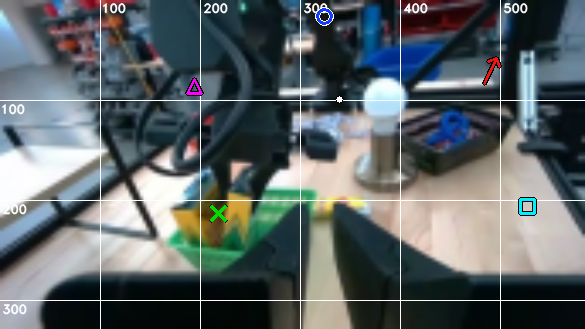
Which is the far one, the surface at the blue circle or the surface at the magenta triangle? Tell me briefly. The surface at the magenta triangle, it's more distant.
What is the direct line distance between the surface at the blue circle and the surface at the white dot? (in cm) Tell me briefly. Just about 20 centimetres.
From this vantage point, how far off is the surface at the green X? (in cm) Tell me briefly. Estimated at 33 centimetres.
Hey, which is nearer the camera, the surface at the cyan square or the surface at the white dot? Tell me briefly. The surface at the cyan square sits closer.
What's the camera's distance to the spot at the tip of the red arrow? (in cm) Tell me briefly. 326 centimetres from the camera.
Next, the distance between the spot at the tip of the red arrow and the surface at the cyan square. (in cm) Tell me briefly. 371 centimetres or so.
